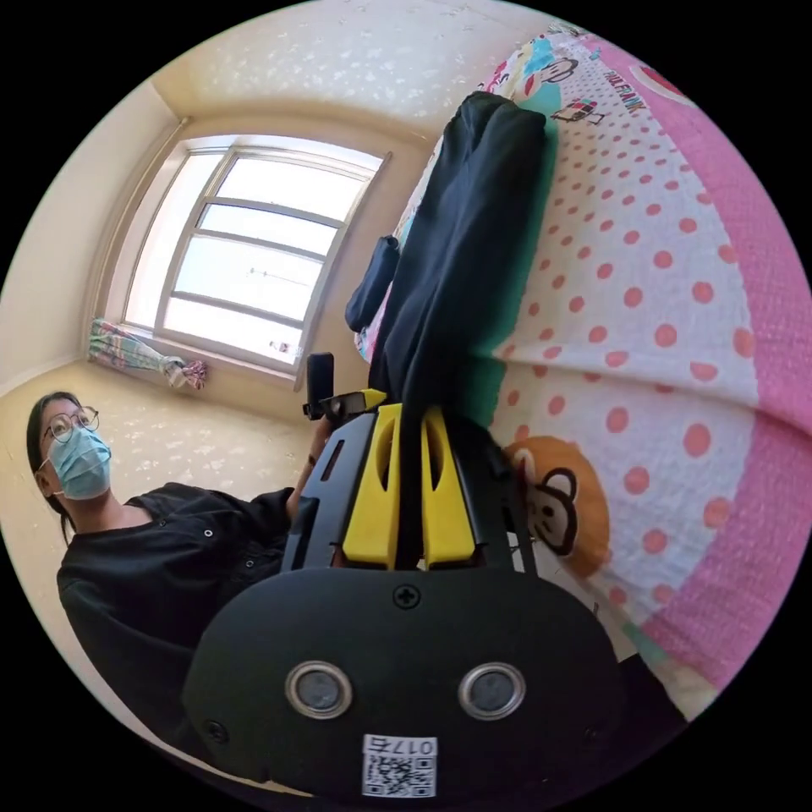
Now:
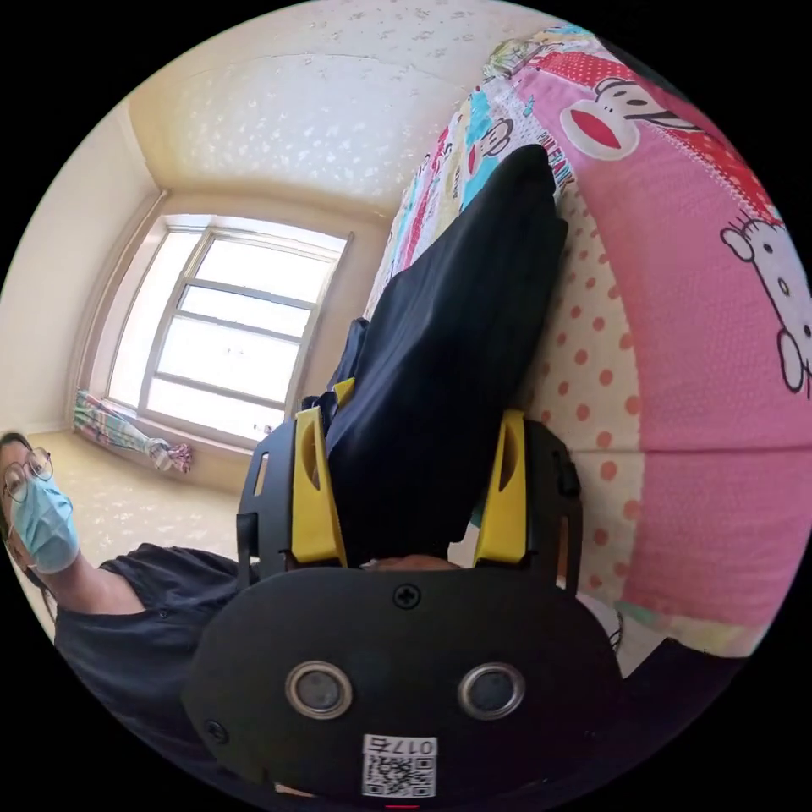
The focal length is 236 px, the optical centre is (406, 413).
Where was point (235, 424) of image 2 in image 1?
[251, 340]
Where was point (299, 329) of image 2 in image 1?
[324, 247]
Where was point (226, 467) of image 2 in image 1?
[239, 383]
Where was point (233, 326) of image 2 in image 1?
[254, 243]
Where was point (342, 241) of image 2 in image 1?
[379, 160]
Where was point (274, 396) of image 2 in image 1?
[293, 314]
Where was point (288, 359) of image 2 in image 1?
[310, 277]
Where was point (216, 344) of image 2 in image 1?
[236, 261]
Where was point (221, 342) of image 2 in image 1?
[241, 259]
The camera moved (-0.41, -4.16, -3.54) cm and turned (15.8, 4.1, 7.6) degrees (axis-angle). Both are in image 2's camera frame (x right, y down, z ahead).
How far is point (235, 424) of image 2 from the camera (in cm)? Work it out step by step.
Match in image 1: (251, 340)
Lens distortion: too large to triangulate
Depth by eye ≈ 157.7 cm
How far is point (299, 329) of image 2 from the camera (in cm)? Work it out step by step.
Match in image 1: (324, 247)
Lens distortion: too large to triangulate
Depth by eye ≈ 171.4 cm
